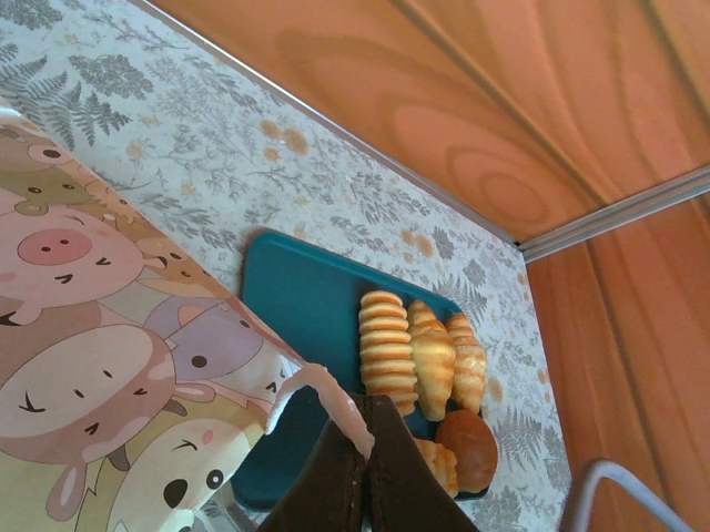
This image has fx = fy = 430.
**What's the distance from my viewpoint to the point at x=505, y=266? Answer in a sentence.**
The point at x=505, y=266 appears at a camera distance of 34.2 inches.

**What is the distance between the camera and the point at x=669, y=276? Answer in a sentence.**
From the lens, the point at x=669, y=276 is about 30.7 inches away.

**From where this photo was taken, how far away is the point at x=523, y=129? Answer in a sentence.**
From where the picture was taken, the point at x=523, y=129 is about 28.0 inches away.

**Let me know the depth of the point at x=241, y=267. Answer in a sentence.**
The camera's distance to the point at x=241, y=267 comes out to 17.4 inches.

